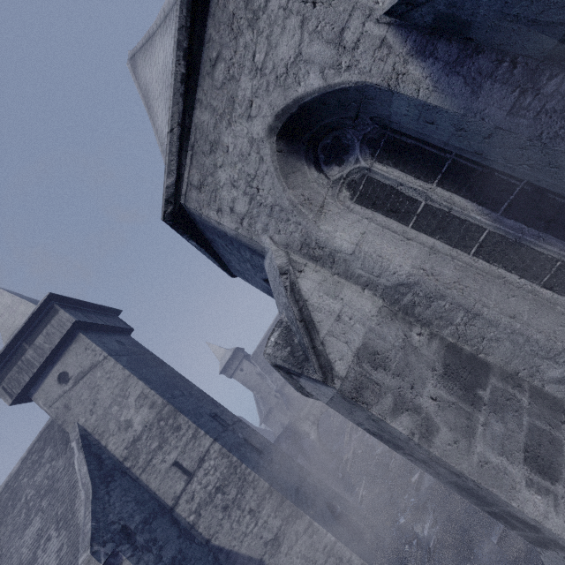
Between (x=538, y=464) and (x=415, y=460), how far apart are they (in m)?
0.94

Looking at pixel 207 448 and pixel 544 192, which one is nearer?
pixel 544 192

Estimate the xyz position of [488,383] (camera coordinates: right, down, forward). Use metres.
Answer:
(1.97, 0.96, 2.69)

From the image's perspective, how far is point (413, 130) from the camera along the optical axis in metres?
2.67

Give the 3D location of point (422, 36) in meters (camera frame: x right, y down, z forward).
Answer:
(1.07, -1.87, 2.15)

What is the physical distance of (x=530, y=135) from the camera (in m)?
2.07

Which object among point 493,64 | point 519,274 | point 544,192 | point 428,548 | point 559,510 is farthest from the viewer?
point 428,548

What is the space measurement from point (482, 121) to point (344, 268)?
1663mm

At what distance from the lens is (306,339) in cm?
271

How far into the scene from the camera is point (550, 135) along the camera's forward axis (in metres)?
2.03

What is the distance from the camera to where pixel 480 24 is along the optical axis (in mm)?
1887

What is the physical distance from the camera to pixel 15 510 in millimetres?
10438

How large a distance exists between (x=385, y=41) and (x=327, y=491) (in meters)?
14.0

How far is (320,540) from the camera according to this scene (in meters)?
8.84

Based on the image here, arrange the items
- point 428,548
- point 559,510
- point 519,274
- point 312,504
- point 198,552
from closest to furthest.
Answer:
1. point 559,510
2. point 519,274
3. point 428,548
4. point 198,552
5. point 312,504

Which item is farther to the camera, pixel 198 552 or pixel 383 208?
pixel 198 552

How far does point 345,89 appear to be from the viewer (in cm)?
253

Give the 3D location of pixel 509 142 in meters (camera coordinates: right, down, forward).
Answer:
(1.78, -1.10, 2.21)

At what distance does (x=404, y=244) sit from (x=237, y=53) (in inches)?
99.8

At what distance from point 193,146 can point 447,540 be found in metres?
9.66

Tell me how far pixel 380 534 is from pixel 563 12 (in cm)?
1323

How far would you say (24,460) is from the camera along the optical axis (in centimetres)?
1177

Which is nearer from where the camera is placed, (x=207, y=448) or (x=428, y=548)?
(x=428, y=548)
